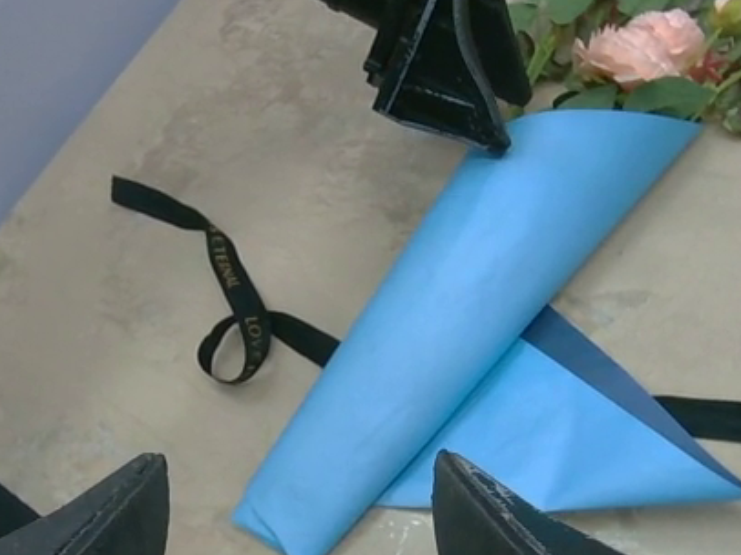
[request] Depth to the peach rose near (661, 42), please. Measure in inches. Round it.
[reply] 18
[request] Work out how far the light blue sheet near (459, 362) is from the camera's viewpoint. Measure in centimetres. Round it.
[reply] 44
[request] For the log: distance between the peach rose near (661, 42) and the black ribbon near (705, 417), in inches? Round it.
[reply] 9
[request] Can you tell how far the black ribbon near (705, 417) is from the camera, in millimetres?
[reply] 411
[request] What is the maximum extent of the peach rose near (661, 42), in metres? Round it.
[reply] 0.09
